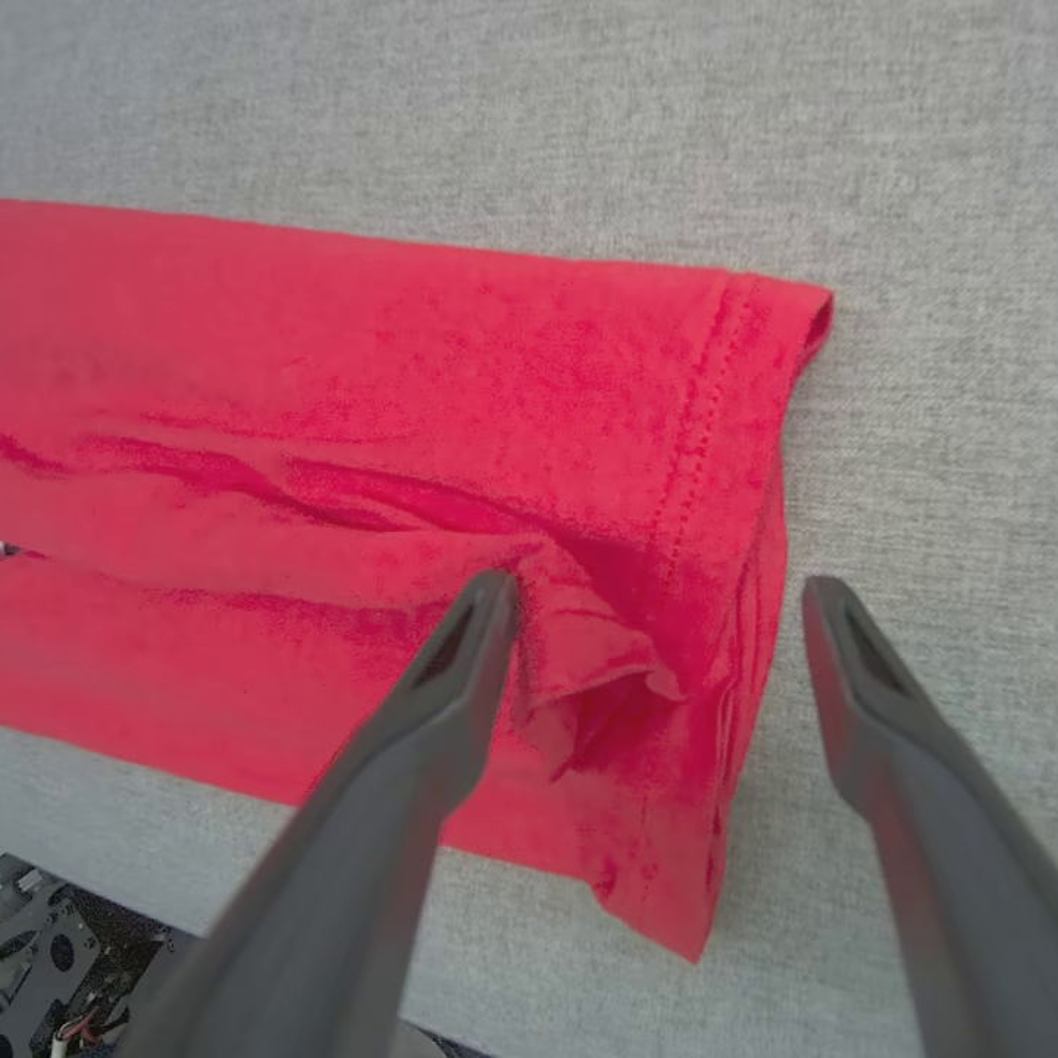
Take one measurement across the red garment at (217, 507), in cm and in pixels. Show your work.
True size ≈ 13.9 cm
Edge pixels: (174, 772), (263, 226)
Size in the image = √((263 - 174)² + (772 - 226)²) = 553 px
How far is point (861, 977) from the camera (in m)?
0.14
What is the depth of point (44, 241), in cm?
17.9
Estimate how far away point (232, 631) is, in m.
0.17
